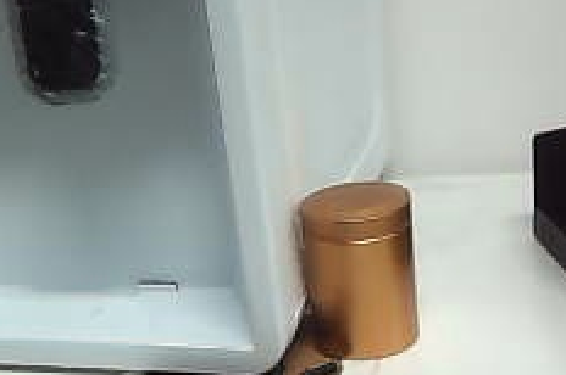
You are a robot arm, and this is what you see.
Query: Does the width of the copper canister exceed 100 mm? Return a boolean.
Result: False
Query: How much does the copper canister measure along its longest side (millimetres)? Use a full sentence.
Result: End to end, the copper canister spans about 73 mm.
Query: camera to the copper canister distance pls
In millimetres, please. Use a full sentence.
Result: The camera sees the copper canister at a depth of 447 mm.
